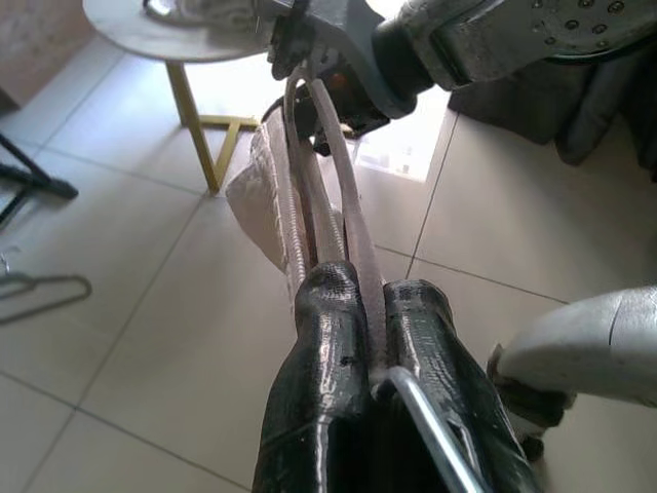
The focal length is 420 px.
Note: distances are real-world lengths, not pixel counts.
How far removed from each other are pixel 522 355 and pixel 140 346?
786 mm

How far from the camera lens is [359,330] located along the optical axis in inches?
2.86

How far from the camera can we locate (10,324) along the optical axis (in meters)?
0.95

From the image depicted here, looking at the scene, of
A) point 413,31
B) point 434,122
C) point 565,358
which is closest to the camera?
point 413,31

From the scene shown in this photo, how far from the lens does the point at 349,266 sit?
0.09 metres

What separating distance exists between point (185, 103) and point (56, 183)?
0.47m

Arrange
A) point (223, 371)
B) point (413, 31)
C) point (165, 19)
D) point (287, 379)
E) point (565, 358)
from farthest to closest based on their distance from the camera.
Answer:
point (223, 371) → point (165, 19) → point (565, 358) → point (413, 31) → point (287, 379)

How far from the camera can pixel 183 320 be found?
3.048 feet

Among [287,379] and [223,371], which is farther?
[223,371]

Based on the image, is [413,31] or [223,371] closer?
[413,31]

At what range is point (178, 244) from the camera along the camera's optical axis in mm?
1007

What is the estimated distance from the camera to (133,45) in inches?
26.60

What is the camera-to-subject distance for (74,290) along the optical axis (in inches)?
38.46

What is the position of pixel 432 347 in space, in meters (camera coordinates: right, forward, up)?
(0.016, 0.067, -0.016)

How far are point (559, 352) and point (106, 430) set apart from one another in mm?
870

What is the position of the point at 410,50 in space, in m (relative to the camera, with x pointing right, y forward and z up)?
(0.044, 0.239, 0.113)

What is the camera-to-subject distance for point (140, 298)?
3.139 ft

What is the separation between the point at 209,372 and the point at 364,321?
0.89 metres

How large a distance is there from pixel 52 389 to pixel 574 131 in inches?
53.79

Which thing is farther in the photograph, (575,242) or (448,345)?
(575,242)

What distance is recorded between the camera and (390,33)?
0.24 metres

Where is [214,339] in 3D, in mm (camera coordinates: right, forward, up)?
(-261, 909, -202)

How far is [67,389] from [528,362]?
35.96 inches
